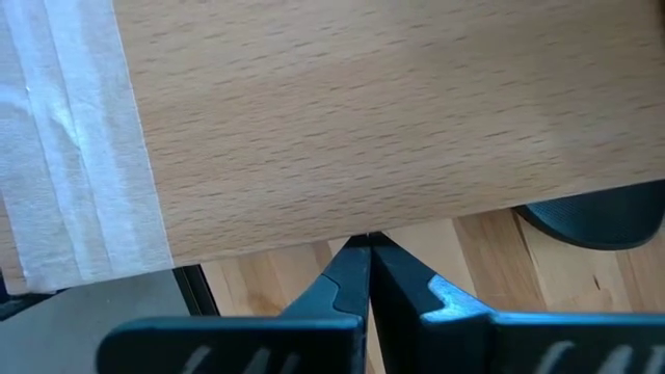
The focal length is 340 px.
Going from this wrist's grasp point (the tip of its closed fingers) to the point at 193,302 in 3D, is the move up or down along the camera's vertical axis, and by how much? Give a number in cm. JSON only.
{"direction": "down", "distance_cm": 6.6}

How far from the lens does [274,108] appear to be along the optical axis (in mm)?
83

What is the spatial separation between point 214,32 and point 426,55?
2.08 inches

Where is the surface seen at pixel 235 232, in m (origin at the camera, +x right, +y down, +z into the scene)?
(-0.027, 0.012, 0.089)

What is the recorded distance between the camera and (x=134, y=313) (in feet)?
0.830

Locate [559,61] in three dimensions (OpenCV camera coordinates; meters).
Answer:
(0.053, -0.030, 0.079)

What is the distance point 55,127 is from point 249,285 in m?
0.179

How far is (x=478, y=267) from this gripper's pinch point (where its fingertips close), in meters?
0.158

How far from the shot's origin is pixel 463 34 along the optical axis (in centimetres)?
8.0

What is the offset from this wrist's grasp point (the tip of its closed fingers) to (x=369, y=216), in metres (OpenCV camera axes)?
(-0.003, -0.011, -0.023)

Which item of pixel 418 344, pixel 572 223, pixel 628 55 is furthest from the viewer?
pixel 572 223

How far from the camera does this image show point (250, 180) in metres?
0.086

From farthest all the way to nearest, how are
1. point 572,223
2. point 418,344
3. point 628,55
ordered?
1. point 572,223
2. point 628,55
3. point 418,344

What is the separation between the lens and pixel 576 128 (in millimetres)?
80

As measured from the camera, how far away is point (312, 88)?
8.2 centimetres

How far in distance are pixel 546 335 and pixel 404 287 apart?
3.5cm

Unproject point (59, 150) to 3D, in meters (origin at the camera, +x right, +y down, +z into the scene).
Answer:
(-0.072, -0.010, 0.086)

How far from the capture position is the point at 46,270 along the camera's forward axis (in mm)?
92

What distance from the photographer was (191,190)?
0.088 metres

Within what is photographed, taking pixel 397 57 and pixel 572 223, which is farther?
pixel 572 223

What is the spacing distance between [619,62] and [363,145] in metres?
0.064

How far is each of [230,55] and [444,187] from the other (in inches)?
2.47

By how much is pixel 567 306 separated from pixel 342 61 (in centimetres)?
25.0

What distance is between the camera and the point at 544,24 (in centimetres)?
7.8

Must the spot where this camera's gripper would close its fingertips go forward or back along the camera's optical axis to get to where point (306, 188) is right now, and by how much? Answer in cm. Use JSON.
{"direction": "back", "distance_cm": 2.4}

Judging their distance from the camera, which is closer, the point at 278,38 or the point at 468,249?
the point at 278,38

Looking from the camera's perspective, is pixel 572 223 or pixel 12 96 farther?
pixel 572 223
